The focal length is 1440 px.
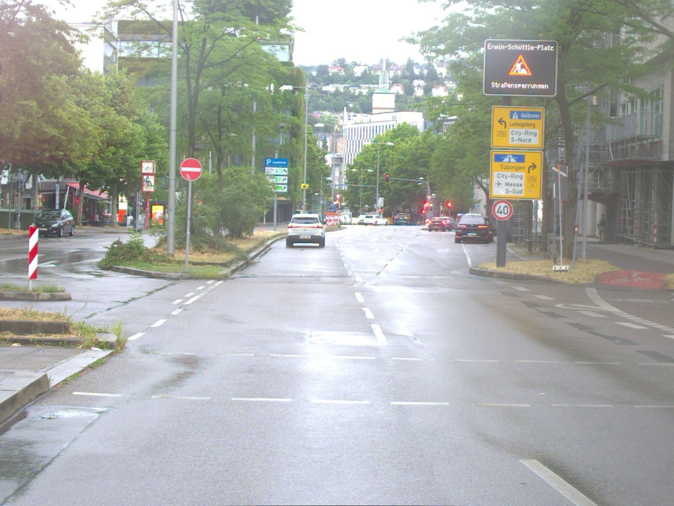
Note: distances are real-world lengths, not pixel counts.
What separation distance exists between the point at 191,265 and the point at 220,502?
31.7 m

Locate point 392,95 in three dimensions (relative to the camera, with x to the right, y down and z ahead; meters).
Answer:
(1.61, -4.51, 41.77)

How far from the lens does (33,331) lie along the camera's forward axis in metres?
16.9

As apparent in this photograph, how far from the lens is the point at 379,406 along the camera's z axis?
12.4 m

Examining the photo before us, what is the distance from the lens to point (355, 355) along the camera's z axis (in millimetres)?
17005

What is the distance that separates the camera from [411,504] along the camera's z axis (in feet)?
26.4

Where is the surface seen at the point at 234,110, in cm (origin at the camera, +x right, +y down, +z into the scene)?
(-417, -575, 5873)

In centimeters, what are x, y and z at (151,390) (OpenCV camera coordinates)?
(-171, 126, 1333)

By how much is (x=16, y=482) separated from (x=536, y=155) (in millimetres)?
34103

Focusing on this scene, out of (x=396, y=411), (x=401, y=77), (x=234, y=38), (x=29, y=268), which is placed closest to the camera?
(x=396, y=411)

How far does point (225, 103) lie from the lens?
59.4 meters

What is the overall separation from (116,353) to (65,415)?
194 inches

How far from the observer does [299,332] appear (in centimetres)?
2034

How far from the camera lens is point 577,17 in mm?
43202

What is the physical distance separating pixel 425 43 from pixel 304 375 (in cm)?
3445

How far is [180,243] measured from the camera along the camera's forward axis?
48.2m

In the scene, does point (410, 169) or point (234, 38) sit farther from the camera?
point (234, 38)

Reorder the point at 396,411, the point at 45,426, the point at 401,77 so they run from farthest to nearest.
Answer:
1. the point at 401,77
2. the point at 396,411
3. the point at 45,426

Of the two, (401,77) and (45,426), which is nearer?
(45,426)

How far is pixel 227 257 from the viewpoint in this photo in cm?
4404

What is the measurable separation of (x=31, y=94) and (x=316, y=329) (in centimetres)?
5296

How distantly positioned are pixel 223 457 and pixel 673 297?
23600 millimetres

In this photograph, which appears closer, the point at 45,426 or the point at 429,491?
the point at 429,491
